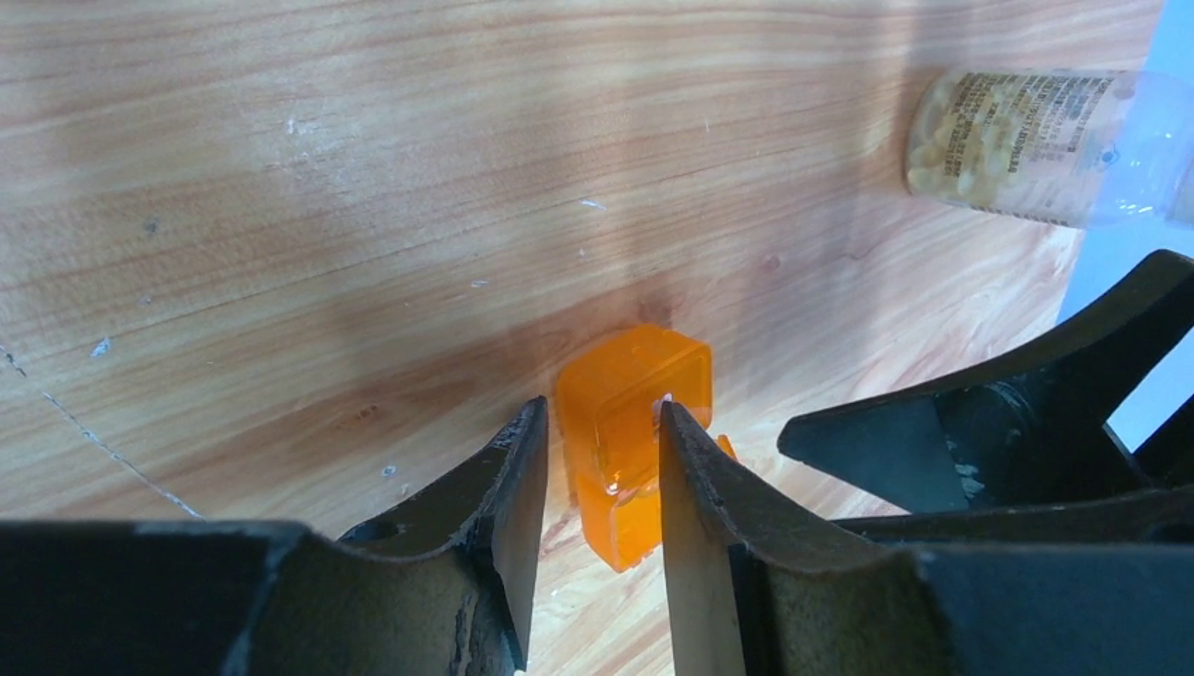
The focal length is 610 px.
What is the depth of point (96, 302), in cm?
8.8
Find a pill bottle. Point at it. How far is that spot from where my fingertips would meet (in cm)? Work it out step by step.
Where the fingertips would meet: at (602, 415), depth ≈ 14.9 cm
Pill bottle: at (1051, 147), depth ≈ 20.0 cm
Ahead = object depth - fingertip depth = 20.0 - 14.9 = 5.1 cm
Right of the fingertips ≈ 14.9 cm
Down from the fingertips ≈ -8.3 cm
Total distance = sqrt(ahead^2 + right^2 + down^2) = sqrt(5.1^2 + 14.9^2 + (-8.3)^2) = 17.8 cm
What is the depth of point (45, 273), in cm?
8.4
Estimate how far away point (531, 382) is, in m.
0.149
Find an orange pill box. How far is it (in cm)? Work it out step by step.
Pixel: (644, 369)
Opposite edges: (634, 328), (634, 565)
Apparent span = 565 - 328 = 237 px
True span ≈ 6.2 cm
Depth = focal length * true span / apparent span = 610 * 6.2 / 237 = 16.0 cm
